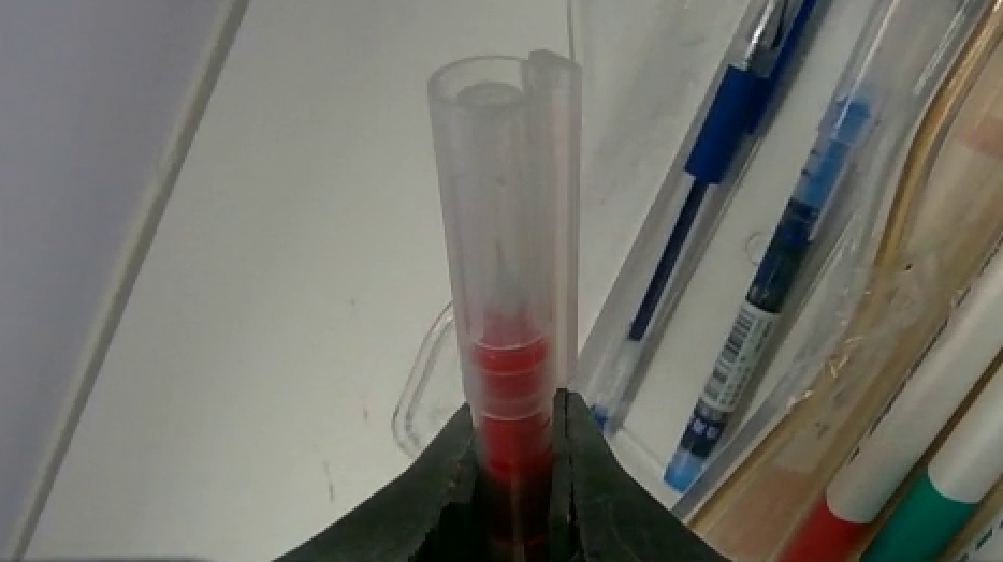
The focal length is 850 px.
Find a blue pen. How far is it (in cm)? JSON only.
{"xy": [778, 269], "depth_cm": 20.7}
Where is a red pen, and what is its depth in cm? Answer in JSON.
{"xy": [505, 241], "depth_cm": 9.0}
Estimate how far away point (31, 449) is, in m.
0.596
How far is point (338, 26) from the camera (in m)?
0.351
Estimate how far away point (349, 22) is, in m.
0.346
